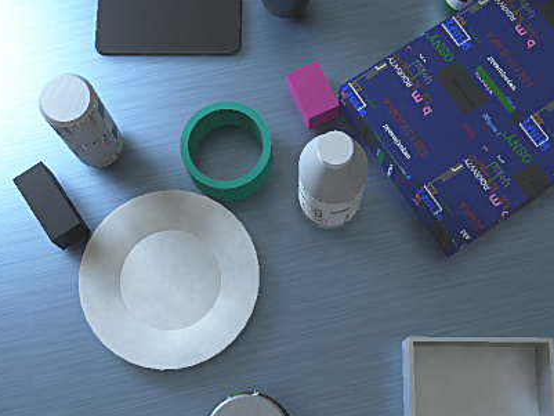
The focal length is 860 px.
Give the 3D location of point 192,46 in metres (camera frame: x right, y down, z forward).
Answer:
(-0.092, -0.175, 0.930)

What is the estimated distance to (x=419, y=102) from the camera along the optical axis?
85.5 cm

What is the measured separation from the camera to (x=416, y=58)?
0.867 meters

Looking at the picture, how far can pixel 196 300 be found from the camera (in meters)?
0.865

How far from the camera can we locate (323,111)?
2.886 ft

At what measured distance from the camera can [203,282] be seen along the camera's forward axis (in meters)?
0.870

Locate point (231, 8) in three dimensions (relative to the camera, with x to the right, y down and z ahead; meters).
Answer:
(-0.050, -0.218, 0.940)

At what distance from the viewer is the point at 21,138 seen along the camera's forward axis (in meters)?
0.918

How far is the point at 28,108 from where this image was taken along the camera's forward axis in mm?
927

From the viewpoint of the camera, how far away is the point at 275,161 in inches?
35.58

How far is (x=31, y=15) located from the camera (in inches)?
37.55
